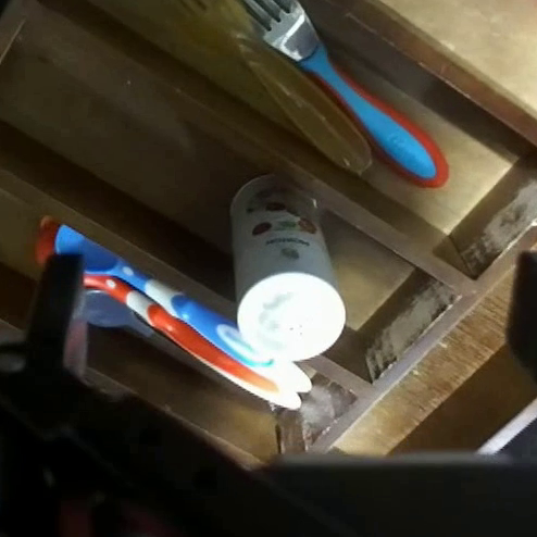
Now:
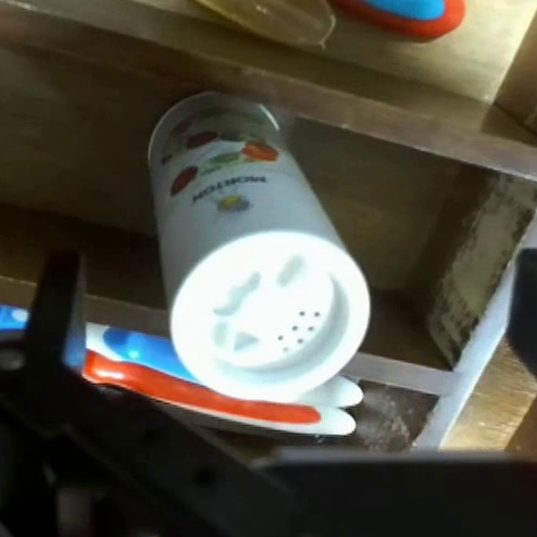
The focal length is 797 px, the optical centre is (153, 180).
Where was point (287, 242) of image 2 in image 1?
[312, 283]
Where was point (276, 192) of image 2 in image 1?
[312, 253]
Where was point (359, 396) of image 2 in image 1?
[308, 387]
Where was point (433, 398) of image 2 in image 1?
[354, 397]
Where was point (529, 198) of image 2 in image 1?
[447, 298]
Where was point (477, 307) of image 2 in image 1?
[398, 351]
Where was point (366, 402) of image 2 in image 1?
[312, 392]
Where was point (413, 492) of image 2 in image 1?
on the gripper
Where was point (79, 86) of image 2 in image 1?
[208, 148]
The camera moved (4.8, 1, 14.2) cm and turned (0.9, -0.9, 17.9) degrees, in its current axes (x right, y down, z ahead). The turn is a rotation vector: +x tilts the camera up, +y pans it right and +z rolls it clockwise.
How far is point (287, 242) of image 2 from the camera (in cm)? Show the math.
In image 1: (312, 283)
Lens distortion: small
With the camera's turn undone = (312, 283) rotated by (-0.9, 0.9, -17.9) degrees = (351, 240)
Disparity in x = 351 - 287 = 64 px
Pixels from centre = 351 - 153 = 198 px
Depth = (focal length * move right - pixels from centre * move ahead) / disparity = (797 * 4.8 - 198 * 14.2) / 64 = (3825.6 - 2811.6) / 64 = 1014 / 64 = 15.8 cm
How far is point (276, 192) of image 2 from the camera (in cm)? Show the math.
In image 1: (312, 253)
Lens distortion: small
With the camera's turn undone = (312, 253) rotated by (-0.9, 0.9, -17.9) degrees = (342, 211)
Disparity in x = 342 - 276 = 66 px
Pixels from centre = 342 - 153 = 189 px
Depth = (focal length * move right - pixels from centre * move ahead) / disparity = (797 * 4.8 - 189 * 14.2) / 66 = (3825.6 - 2683.8) / 66 = 1141.8 / 66 = 17.3 cm
